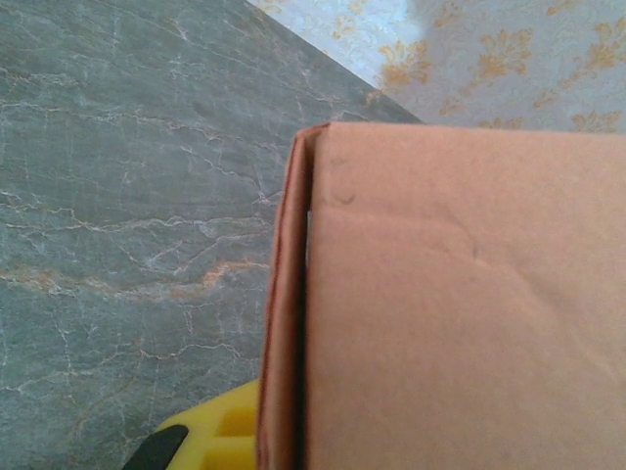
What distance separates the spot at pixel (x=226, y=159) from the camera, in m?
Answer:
~0.246 metres
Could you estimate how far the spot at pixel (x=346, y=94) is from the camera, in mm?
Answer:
~366 millimetres
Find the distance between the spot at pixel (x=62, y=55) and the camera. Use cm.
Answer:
~21.7 centimetres
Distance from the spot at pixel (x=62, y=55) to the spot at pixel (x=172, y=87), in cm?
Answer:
~6.2 centimetres
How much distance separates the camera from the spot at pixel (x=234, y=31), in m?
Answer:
~0.318 metres
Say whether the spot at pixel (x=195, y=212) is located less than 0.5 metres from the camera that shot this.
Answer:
yep
